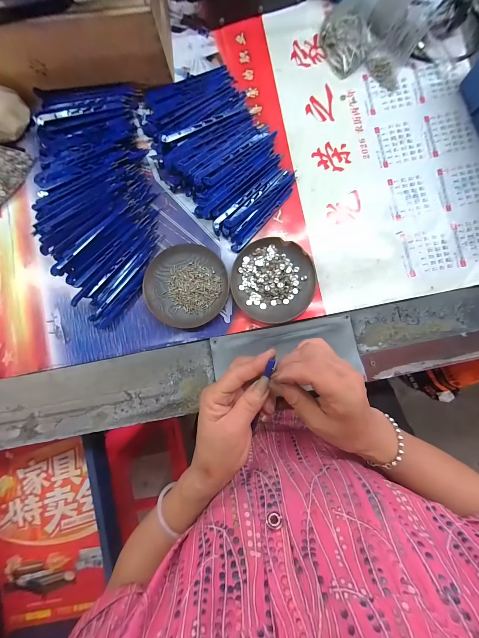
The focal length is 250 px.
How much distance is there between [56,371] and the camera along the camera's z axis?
365 millimetres

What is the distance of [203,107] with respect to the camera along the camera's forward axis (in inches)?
13.93

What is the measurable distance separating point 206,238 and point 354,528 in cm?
36.4

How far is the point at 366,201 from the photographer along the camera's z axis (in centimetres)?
36.3

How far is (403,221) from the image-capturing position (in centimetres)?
35.8

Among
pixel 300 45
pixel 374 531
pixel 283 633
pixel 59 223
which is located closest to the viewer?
pixel 283 633

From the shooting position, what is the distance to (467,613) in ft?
0.519

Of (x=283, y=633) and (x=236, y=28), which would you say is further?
(x=236, y=28)

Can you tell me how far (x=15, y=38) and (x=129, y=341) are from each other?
39.2 cm

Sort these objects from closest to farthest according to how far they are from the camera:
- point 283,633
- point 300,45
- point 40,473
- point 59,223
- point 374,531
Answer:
point 283,633 < point 374,531 < point 59,223 < point 300,45 < point 40,473

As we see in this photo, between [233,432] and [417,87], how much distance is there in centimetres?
53.1

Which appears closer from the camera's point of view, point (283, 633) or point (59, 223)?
point (283, 633)

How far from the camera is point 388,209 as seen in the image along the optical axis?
0.361 meters

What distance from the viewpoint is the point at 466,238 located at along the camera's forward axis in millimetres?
354

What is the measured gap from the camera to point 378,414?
27.0 cm

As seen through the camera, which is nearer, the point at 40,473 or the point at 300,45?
the point at 300,45

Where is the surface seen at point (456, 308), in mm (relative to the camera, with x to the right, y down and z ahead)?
(300, -15, 350)

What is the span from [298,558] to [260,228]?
1.190 feet

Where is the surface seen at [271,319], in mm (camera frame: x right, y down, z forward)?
(44, 1, 351)

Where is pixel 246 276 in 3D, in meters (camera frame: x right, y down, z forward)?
(0.009, -0.059, 0.353)

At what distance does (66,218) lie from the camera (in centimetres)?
34.0

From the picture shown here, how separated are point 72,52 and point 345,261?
0.455 meters

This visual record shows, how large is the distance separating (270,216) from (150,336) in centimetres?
24.5
